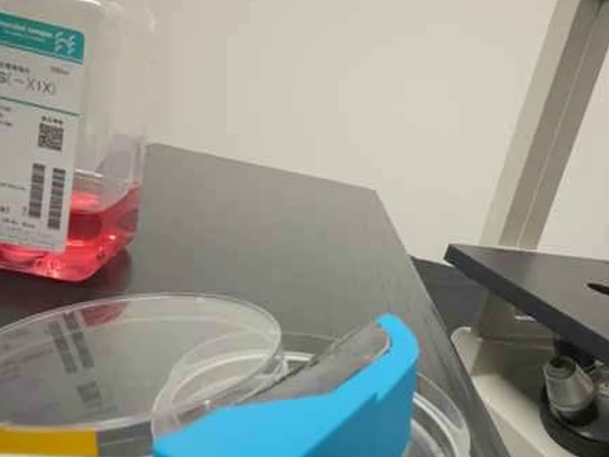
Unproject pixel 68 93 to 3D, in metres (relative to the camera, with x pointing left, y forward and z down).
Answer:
(0.093, 0.254, -0.053)

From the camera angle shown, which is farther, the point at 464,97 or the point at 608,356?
the point at 464,97

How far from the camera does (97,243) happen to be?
0.919ft

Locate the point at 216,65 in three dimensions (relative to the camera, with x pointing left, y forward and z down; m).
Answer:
(0.145, 1.047, -0.271)

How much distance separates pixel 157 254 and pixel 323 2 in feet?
2.52

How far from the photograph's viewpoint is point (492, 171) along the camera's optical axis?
1.03m

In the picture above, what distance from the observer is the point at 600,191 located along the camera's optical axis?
1.02 metres

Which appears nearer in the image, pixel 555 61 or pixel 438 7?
pixel 555 61

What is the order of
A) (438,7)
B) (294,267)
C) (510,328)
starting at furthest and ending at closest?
(438,7), (510,328), (294,267)

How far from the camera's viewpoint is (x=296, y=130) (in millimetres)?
1053

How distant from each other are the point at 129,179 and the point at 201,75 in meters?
0.79

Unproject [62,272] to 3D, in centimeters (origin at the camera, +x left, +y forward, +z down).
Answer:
(10.6, 27.5, 2.0)

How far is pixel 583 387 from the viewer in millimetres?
322

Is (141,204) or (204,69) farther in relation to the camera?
(204,69)

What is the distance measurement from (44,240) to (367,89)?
818 millimetres

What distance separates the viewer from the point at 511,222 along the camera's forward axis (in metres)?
0.45

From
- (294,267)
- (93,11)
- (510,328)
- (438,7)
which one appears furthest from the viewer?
(438,7)

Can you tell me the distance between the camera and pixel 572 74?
0.42 meters

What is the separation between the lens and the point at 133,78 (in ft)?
0.93

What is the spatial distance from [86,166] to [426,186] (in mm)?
845

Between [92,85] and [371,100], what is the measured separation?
807 mm

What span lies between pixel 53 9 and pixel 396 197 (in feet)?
2.81

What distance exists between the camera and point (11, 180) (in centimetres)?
26.3
